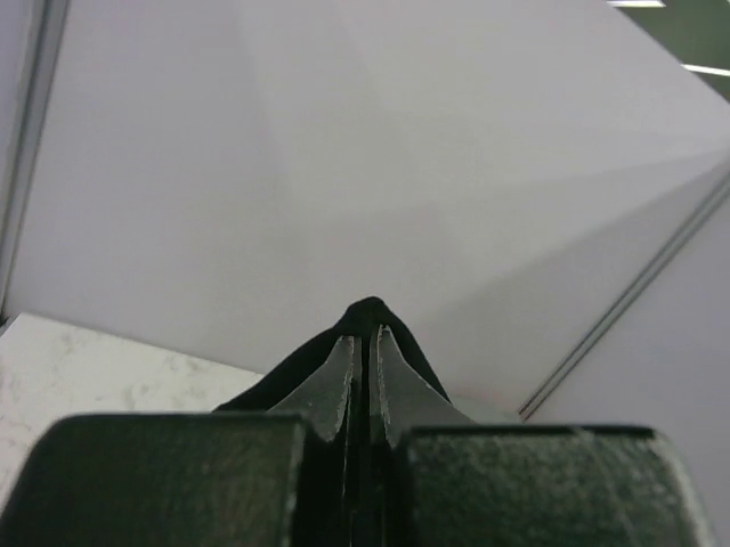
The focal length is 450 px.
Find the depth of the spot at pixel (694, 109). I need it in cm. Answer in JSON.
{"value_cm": 83.7}
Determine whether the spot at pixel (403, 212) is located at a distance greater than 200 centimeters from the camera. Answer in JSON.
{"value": false}
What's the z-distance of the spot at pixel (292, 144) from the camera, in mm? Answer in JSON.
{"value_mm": 747}
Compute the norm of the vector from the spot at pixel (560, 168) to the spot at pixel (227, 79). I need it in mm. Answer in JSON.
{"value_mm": 617}
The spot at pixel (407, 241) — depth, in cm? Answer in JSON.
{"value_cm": 88.1}
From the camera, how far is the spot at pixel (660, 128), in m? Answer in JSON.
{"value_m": 0.845}
